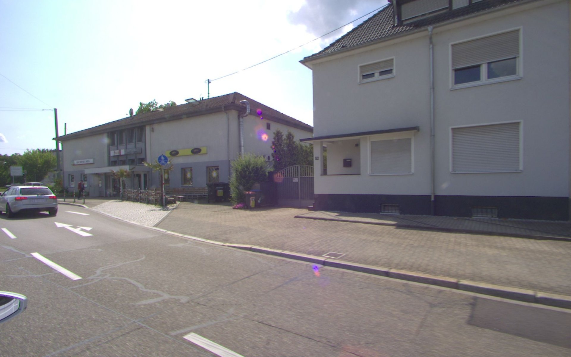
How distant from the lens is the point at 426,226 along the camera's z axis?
27.9 ft

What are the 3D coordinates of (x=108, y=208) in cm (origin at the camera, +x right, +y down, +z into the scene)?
(-1059, 144, 1747)

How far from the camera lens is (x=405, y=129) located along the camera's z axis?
10866mm

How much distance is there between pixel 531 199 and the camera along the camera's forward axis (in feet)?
30.5

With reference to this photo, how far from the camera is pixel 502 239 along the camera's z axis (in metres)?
7.09

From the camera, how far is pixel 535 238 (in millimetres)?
6918

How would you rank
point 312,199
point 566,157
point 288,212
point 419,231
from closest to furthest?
point 419,231
point 566,157
point 288,212
point 312,199

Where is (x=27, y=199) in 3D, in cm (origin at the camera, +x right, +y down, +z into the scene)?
(-1200, 70, 1357)

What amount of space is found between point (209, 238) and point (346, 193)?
6475 millimetres

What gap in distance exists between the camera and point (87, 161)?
108 feet

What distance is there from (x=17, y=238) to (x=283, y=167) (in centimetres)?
1195

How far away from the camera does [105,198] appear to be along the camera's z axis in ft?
82.7

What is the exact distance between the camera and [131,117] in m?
35.5

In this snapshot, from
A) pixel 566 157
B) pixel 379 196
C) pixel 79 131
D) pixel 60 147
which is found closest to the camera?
pixel 566 157

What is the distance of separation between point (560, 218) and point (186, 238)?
11.3 m

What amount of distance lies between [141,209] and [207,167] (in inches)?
314

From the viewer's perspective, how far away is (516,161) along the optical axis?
31.5 ft

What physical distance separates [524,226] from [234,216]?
1007 cm

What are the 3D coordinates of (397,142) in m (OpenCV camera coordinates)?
(4.41, -1.58, 11.54)

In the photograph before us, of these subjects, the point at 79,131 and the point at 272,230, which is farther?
the point at 79,131

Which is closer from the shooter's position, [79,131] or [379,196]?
[379,196]

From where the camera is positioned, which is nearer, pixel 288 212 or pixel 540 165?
pixel 540 165

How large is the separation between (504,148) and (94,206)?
73.8ft
